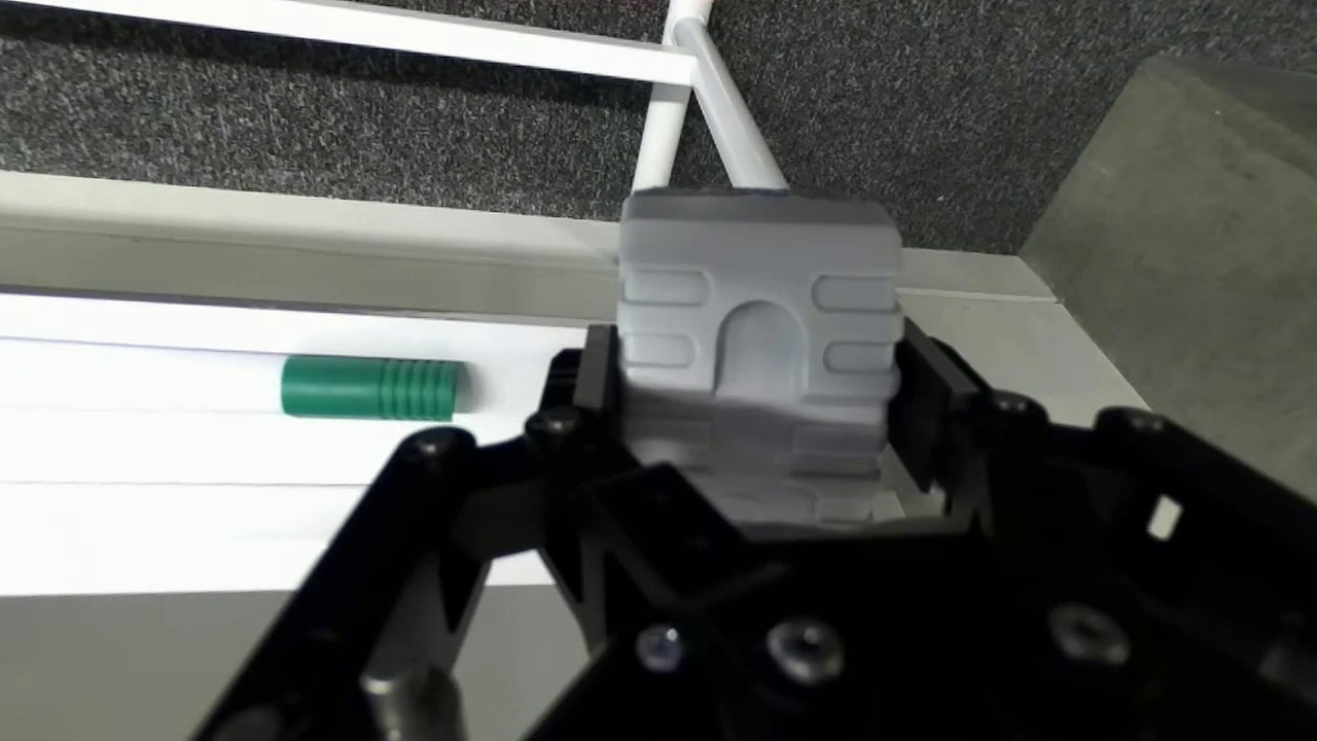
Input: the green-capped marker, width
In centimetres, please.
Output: About 1.6 cm
